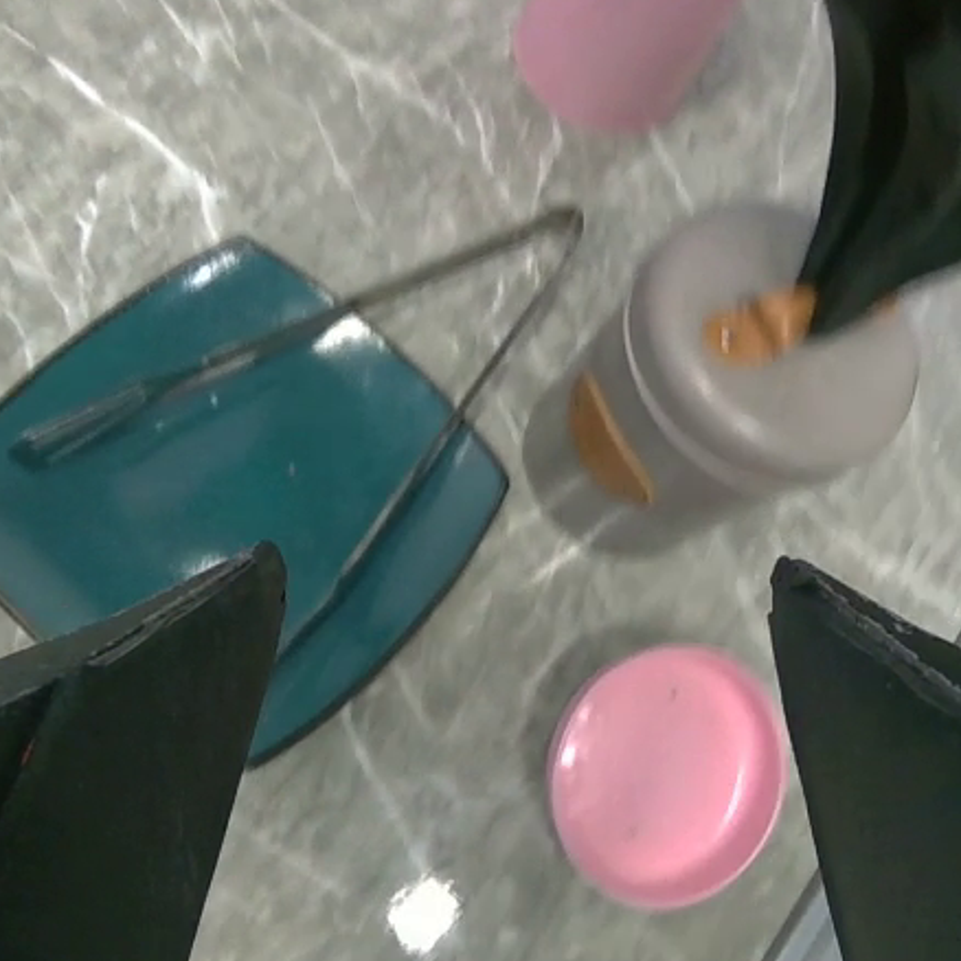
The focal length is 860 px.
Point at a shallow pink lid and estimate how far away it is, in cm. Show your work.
Position in the image: (665, 775)
Opposite edges: (577, 866), (759, 684)
Apparent size = sqrt((759 - 577)^2 + (866 - 684)^2) = 257 px
Actual size: about 11.2 cm
Distance from the camera = focal length * actual size / apparent size = 860 * 11.2 / 257 = 37.5 cm
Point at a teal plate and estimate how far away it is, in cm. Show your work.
Position in the image: (286, 455)
Opposite edges: (68, 345), (384, 662)
Apparent size = sqrt((384 - 68)^2 + (662 - 345)^2) = 448 px
Actual size: about 18.4 cm
Distance from the camera = focal length * actual size / apparent size = 860 * 18.4 / 448 = 35.3 cm
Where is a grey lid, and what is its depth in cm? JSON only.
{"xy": [797, 417], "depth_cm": 27.0}
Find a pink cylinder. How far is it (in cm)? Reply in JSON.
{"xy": [622, 23], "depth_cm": 41.9}
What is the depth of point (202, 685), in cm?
11.7
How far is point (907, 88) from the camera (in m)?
0.193
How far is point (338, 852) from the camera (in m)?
0.353
